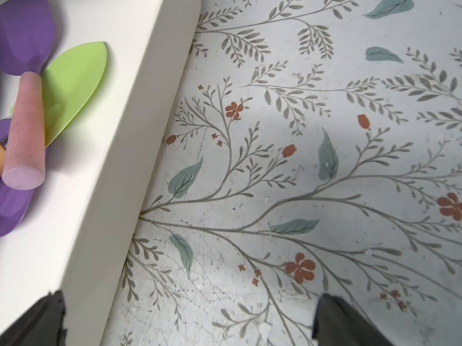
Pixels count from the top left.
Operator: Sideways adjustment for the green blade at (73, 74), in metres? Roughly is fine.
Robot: Left 0.11 m.
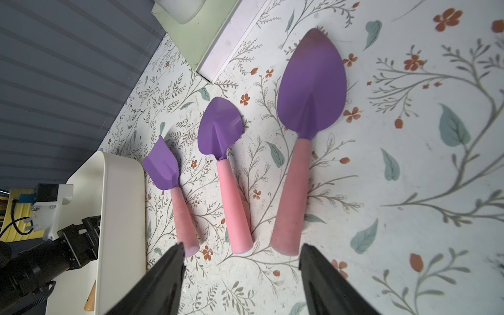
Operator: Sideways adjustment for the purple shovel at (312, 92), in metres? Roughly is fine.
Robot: Right 0.07 m.
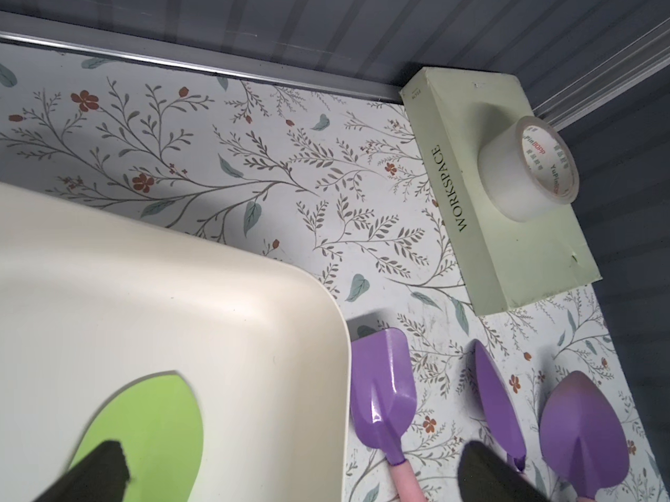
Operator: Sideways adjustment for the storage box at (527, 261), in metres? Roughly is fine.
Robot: Right 0.26 m.
